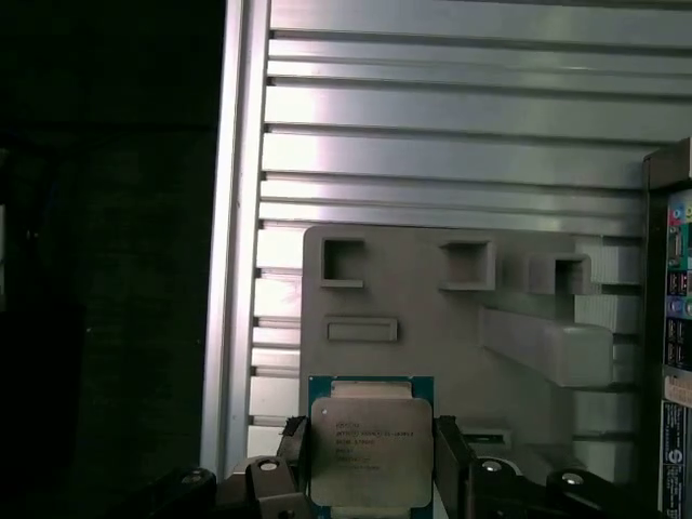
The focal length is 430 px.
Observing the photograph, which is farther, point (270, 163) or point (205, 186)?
point (205, 186)

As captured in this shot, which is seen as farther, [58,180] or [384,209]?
[58,180]

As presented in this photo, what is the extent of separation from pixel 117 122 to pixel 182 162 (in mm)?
222

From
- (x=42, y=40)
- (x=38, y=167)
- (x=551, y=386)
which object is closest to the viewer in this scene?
(x=551, y=386)

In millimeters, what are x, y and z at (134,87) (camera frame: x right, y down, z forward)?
(-593, -504, 1198)

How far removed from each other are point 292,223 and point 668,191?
0.959 ft

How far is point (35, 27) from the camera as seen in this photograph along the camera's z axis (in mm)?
1217

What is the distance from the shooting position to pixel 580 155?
0.35 metres

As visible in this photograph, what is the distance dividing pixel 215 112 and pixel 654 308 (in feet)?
3.75

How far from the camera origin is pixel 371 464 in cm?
15.0

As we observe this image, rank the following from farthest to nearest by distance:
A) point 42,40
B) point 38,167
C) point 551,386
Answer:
point 42,40
point 38,167
point 551,386

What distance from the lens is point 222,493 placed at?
0.11 meters

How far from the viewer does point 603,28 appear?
0.35 m

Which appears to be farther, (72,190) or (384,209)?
(72,190)

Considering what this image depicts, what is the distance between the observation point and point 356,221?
350 millimetres

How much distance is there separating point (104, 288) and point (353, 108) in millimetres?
1096

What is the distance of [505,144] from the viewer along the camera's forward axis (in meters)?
0.35

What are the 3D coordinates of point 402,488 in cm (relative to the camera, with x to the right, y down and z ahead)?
(2.0, 7.8, 14.9)

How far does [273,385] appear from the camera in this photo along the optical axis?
0.35 metres

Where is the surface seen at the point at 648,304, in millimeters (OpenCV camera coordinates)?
(235, 30, 327)

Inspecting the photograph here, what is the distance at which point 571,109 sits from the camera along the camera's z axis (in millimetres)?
349

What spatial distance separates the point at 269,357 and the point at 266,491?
0.25 meters

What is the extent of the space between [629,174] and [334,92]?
252mm
